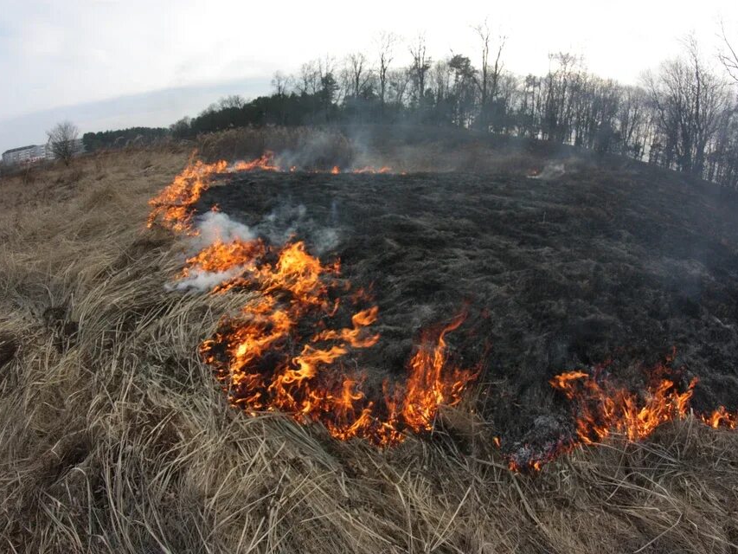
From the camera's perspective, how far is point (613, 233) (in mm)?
5601

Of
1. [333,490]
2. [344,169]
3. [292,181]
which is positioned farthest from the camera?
[344,169]

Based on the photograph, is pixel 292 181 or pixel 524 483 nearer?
pixel 524 483

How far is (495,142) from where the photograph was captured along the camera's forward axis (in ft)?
83.6

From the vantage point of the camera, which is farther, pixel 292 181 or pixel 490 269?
pixel 292 181

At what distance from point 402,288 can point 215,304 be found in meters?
1.72

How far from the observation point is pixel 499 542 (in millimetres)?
2364

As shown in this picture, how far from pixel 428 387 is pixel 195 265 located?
9.09 ft

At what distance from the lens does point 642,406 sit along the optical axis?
3.14 meters

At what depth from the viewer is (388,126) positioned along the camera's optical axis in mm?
28844

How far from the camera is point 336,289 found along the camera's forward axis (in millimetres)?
4105

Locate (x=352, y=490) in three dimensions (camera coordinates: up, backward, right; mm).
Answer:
(-1262, -2543, -98)

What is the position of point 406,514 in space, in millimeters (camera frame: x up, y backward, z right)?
(-1341, -2428, 210)

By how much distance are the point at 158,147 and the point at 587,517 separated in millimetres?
15437

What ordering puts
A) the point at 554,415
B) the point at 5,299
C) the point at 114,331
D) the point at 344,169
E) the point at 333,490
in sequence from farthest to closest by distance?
the point at 344,169 → the point at 5,299 → the point at 114,331 → the point at 554,415 → the point at 333,490

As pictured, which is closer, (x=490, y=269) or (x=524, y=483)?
(x=524, y=483)

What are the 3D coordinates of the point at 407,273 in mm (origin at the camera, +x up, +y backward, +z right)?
(40, -4321, 382)

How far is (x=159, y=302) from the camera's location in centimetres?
395

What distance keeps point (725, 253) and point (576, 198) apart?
2193 millimetres

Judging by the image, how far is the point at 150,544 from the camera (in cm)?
230

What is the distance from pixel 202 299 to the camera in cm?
395

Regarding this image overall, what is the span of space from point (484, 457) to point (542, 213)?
4270mm

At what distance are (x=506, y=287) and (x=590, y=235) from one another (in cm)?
217
